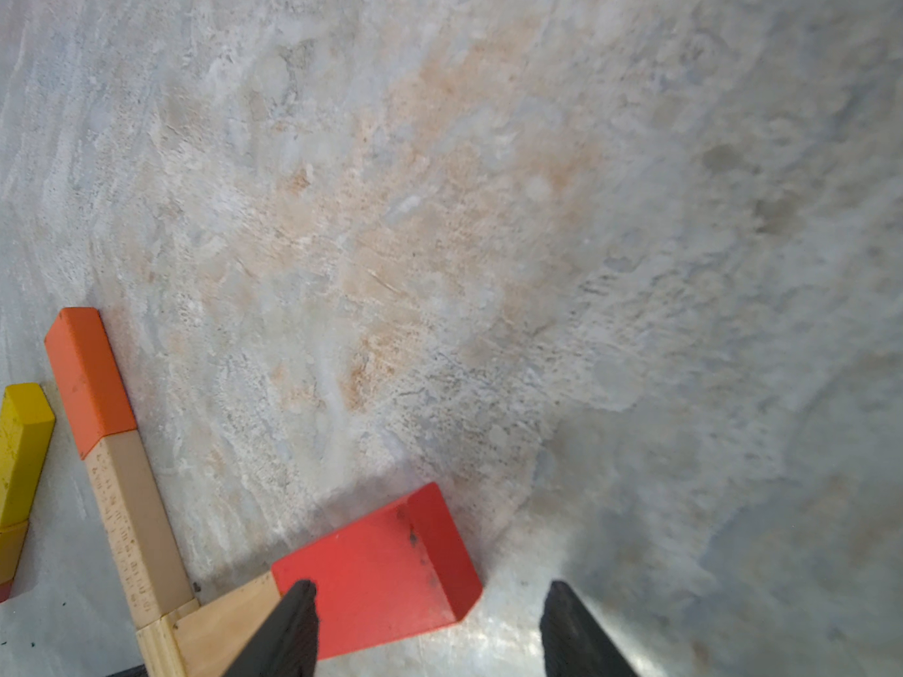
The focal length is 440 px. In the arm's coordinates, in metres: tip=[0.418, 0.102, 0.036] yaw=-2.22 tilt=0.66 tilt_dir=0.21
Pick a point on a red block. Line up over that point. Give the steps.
Red block: pixel (378, 574)
Going straight down, the gripper lands at: (462, 579)
Offset right in the picture: about -0.023 m
Offset up in the picture: about -0.003 m
Picture right, in the arm's axes = (cos(yaw), sin(yaw)) = (cos(-2.22), sin(-2.22)) = (-0.605, -0.797)
Picture up, in the arm's axes = (-sin(yaw), cos(yaw)) = (0.797, -0.605)
Move = offset right * picture right + offset up * picture up = -0.023 * (-0.605, -0.797) + (-0.003) * (0.797, -0.605) = (0.012, 0.020) m
Goal = tip + move = (0.418, 0.102) + (0.012, 0.020) = (0.430, 0.122) m
Distance to move = sqrt(0.012^2 + 0.020^2) = 0.023 m
Lined up already (within 0.02 m)? 0.023 >= 0.02, so no
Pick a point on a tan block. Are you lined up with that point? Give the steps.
Tan block: pixel (224, 625)
Going straight down, the gripper lands at: (462, 579)
Offset right in the picture: about -0.093 m
Offset up in the picture: about -0.042 m
Picture right, in the arm's axes = (cos(yaw), sin(yaw)) = (cos(-2.22), sin(-2.22)) = (-0.605, -0.797)
Picture up, in the arm's axes = (-sin(yaw), cos(yaw)) = (0.797, -0.605)
Move = offset right * picture right + offset up * picture up = -0.093 * (-0.605, -0.797) + (-0.042) * (0.797, -0.605) = (0.023, 0.100) m
Goal = tip + move = (0.418, 0.102) + (0.023, 0.100) = (0.441, 0.202) m
Distance to move = sqrt(0.023^2 + 0.100^2) = 0.103 m
Lined up (within 0.02 m)? 0.103 >= 0.02, so no
